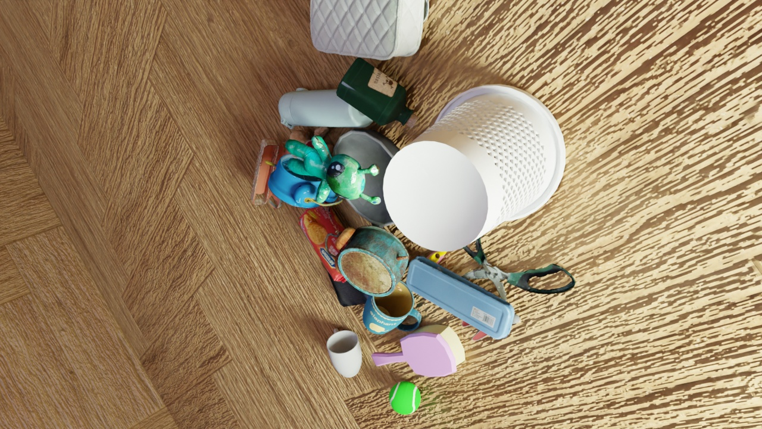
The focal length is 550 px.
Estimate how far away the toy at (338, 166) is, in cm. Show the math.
Edge pixels: (288, 169), (379, 169)
Actual size ≈ 15.8 cm
Size in the image = 379 − 288 = 91 px
Depth = focal length × actual size / size in the image = 550 × 15.8 / 91 = 95.5 cm
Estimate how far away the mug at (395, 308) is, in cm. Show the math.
Edge pixels: (363, 322), (414, 302)
Actual size ≈ 10.6 cm
Size in the image = √((414 − 363)² + (322 − 302)²) = 55 px
Depth = focal length × actual size / size in the image = 550 × 10.6 / 55 = 106.0 cm
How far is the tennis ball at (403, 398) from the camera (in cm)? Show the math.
Edge pixels: (404, 381), (404, 415)
Actual size ≈ 7.0 cm
Size in the image = 415 − 381 = 34 px
Depth = focal length × actual size / size in the image = 550 × 7.0 / 34 = 113.2 cm
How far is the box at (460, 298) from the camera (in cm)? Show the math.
Edge pixels: (408, 267), (512, 326)
Actual size ≈ 19.9 cm
Size in the image = √((512 − 408)² + (326 − 267)²) = 120 px
Depth = focal length × actual size / size in the image = 550 × 19.9 / 120 = 91.2 cm
